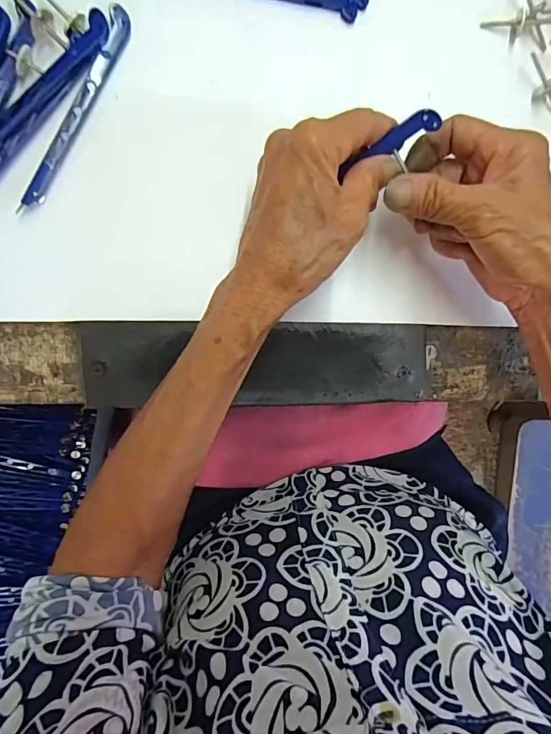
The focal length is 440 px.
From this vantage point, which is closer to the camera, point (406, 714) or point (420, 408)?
point (406, 714)

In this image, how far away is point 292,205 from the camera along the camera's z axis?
0.202 m

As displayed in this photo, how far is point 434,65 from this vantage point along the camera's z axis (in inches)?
11.42

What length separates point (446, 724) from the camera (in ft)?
0.539

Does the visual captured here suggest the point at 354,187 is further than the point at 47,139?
No

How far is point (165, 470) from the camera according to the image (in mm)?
232

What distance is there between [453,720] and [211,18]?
37.3cm

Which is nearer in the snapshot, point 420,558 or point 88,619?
point 88,619

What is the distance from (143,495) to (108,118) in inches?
8.46

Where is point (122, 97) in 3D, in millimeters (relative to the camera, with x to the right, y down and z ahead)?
(-88, -156, 264)

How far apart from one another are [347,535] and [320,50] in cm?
30.3

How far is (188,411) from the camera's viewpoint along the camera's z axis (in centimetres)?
22.4

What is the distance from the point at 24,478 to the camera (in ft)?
1.264

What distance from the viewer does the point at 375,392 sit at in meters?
0.289

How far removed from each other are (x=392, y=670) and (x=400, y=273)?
22.4cm

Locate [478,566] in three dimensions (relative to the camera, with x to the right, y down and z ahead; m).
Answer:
(0.124, 0.122, 0.261)

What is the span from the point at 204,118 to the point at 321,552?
275 millimetres

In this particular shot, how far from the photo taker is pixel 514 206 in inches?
8.57

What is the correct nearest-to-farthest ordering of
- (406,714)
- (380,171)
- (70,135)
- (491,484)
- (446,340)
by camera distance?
(406,714) → (380,171) → (70,135) → (446,340) → (491,484)

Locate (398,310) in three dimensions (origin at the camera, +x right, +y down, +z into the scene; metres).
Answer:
(0.082, -0.037, 0.291)

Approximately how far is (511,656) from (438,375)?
0.549 feet

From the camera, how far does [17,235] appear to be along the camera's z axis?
0.261 m

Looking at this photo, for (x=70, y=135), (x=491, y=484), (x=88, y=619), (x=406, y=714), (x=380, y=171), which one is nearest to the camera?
(x=406, y=714)
